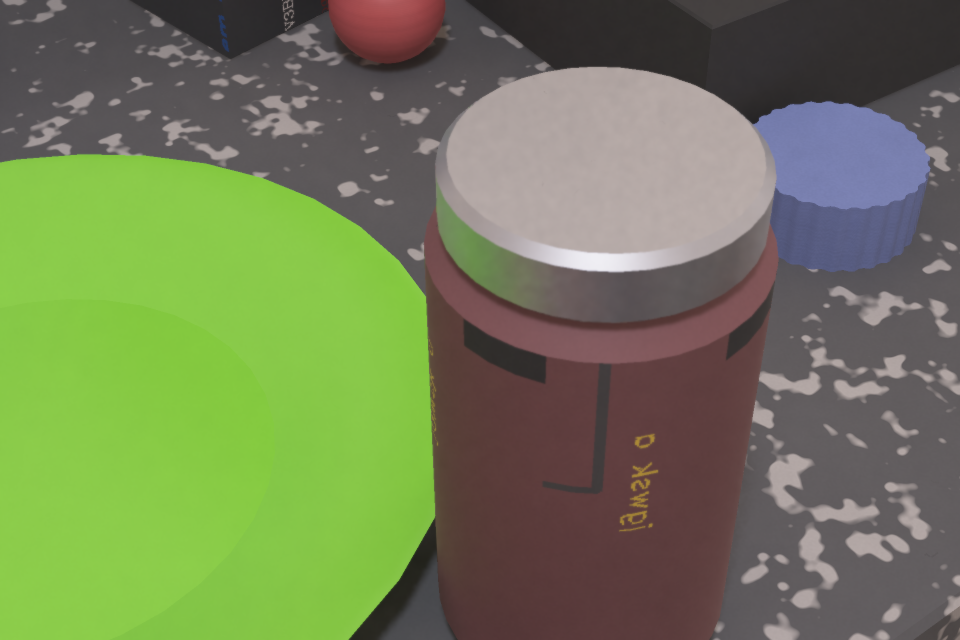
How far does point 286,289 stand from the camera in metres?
0.406

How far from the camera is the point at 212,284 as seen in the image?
0.413 meters

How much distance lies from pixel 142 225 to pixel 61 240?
23mm

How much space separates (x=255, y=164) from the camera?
0.469m

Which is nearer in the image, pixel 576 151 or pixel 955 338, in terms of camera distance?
pixel 576 151

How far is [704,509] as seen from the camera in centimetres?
28.5

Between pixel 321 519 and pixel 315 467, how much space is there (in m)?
0.019

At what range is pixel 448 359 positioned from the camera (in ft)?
0.886

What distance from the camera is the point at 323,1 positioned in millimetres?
535

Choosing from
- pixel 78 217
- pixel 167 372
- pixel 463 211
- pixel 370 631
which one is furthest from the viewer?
pixel 78 217

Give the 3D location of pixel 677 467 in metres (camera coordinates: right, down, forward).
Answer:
(0.036, 0.027, 0.271)

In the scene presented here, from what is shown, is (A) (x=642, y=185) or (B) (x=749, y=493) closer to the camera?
(A) (x=642, y=185)

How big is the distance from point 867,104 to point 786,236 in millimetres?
90

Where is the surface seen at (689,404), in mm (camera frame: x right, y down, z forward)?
(37, 15, 260)

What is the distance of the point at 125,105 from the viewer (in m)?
0.495

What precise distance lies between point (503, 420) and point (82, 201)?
0.210 meters

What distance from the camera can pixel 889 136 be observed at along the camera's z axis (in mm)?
439
